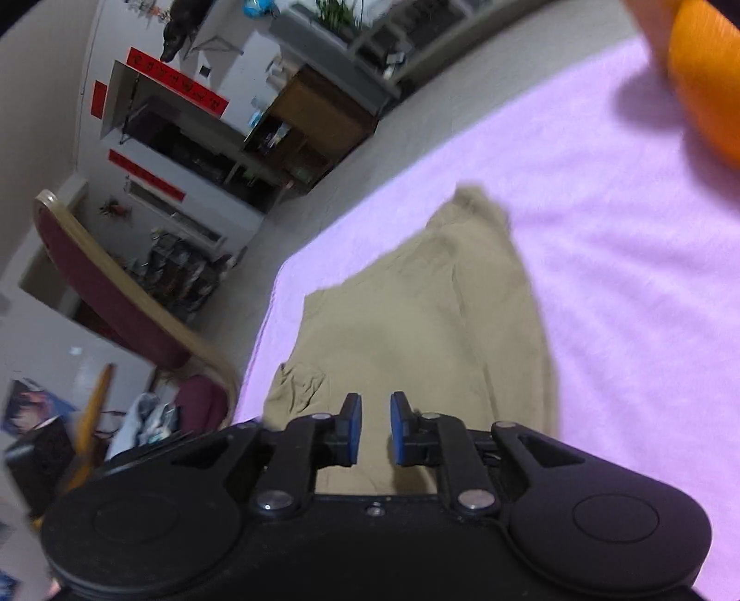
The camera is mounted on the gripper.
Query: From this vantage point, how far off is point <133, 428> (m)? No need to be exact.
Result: Point <133, 428> lies at roughly 0.45 m from the camera.
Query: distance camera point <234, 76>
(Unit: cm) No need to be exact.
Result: In this image, the depth of point <234, 76> is roughly 188 cm.
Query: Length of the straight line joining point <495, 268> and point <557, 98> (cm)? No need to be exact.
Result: The actual distance between point <495, 268> and point <557, 98> is close to 18 cm.
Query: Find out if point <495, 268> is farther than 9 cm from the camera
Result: yes
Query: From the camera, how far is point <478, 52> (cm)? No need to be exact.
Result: The depth of point <478, 52> is 136 cm.
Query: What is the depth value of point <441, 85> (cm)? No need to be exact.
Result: The z-distance from the camera to point <441, 85> is 150 cm.
